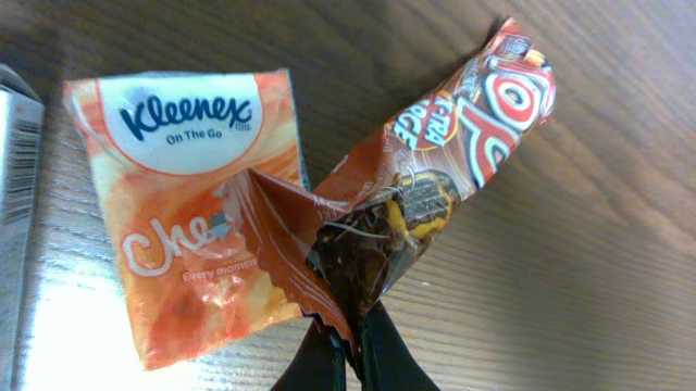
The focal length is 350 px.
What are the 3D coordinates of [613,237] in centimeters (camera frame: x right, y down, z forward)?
(17.4, 2.8, 22.6)

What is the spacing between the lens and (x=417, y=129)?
0.449 ft

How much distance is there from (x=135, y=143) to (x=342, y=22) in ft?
0.277

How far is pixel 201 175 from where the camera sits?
0.106 m

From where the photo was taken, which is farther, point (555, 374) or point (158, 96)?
point (555, 374)

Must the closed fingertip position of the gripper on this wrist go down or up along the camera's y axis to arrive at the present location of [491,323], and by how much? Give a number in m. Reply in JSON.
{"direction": "down", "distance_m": 0.032}

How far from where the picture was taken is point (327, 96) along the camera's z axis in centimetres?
13.3

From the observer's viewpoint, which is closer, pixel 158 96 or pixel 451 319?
pixel 158 96

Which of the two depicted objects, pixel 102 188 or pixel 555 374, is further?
pixel 555 374

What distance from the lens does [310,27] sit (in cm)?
12.8

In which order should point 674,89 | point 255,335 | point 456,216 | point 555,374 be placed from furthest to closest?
1. point 674,89
2. point 555,374
3. point 456,216
4. point 255,335

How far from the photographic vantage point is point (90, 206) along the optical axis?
103 millimetres

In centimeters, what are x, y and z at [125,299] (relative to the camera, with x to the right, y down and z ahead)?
(-6.8, 3.3, 10.8)

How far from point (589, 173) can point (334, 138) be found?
168 millimetres

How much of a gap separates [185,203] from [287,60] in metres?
0.061

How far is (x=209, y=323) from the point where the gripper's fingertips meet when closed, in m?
0.045

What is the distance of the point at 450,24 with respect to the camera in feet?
0.510

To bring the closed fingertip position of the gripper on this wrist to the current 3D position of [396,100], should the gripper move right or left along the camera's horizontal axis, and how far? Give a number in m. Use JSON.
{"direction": "right", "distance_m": 0.022}

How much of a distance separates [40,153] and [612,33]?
28.1 centimetres

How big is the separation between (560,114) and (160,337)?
0.214m

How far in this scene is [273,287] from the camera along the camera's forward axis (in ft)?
0.378

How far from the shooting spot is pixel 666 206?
0.831 ft

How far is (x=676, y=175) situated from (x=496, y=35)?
205 mm

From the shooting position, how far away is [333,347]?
67 millimetres

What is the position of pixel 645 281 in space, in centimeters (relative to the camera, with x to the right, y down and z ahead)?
(21.4, 6.3, 24.8)

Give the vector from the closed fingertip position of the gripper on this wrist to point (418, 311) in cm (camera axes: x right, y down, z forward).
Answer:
(3.4, 1.9, 6.5)

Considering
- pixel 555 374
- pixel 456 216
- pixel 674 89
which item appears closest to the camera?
pixel 456 216
